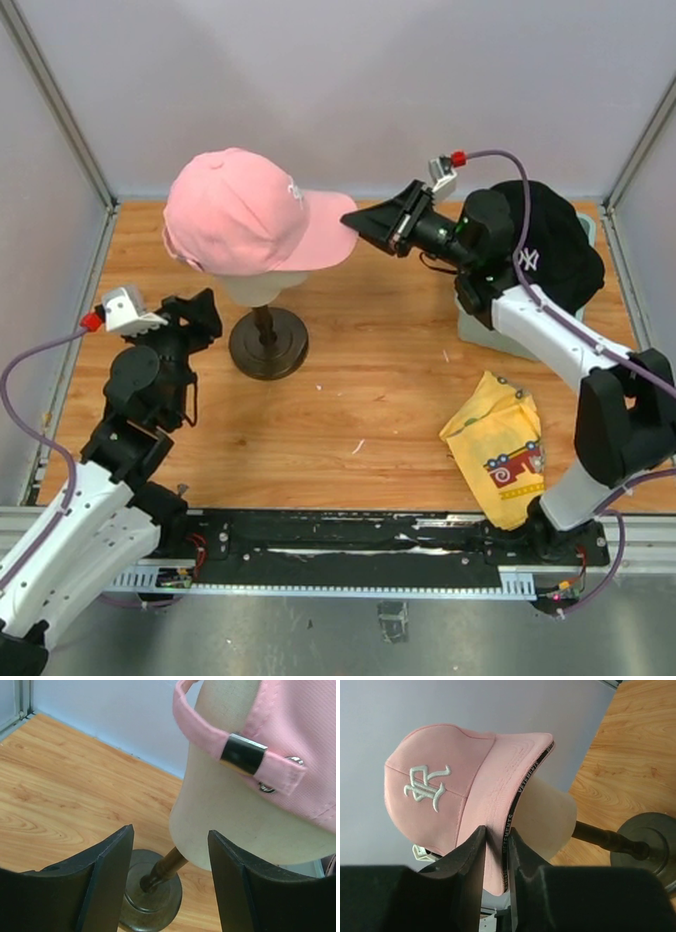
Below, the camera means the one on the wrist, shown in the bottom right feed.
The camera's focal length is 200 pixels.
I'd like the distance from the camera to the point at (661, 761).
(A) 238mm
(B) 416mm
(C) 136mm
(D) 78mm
B

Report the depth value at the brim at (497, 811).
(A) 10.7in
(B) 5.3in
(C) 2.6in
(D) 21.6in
B

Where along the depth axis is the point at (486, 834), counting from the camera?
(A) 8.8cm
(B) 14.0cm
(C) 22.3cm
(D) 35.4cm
B

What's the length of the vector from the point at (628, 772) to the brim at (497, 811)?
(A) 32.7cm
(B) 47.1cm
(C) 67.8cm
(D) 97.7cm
B

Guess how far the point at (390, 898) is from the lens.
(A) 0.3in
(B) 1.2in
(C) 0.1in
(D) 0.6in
B

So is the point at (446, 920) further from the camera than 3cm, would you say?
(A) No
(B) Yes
B

